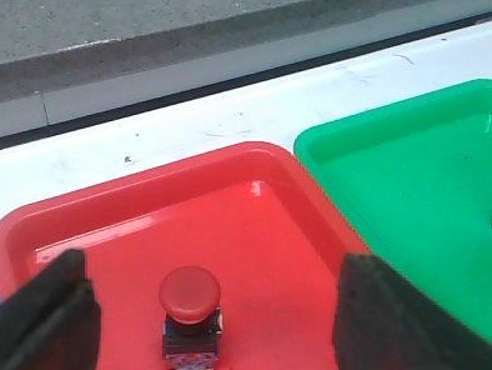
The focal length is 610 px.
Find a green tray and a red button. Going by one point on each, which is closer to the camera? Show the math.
Green tray: at (416, 169), depth ≈ 57.3 cm
Red button: at (189, 290), depth ≈ 37.8 cm
Compare the depths: 37.8 < 57.3
Closer: red button
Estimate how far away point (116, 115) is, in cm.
62.6
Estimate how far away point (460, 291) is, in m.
0.473
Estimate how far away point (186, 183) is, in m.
0.530
